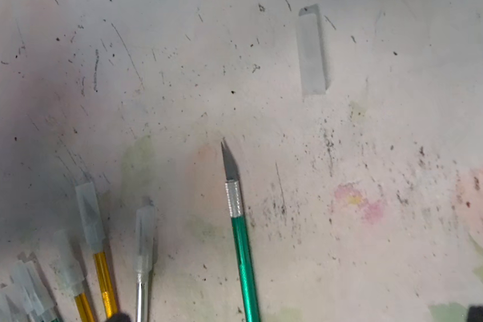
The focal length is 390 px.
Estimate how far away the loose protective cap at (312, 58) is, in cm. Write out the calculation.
Real span ≈ 4.7 cm
Edge pixels: (307, 6), (316, 95)
Span in the image = √((316 - 307)² + (95 - 6)²) = 89 px
Distance = focal length · real span / span in the image = 390 · 4.7 / 89 = 20.6 cm
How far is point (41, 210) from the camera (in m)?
0.32
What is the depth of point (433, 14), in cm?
18.9
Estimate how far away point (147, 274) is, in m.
0.27
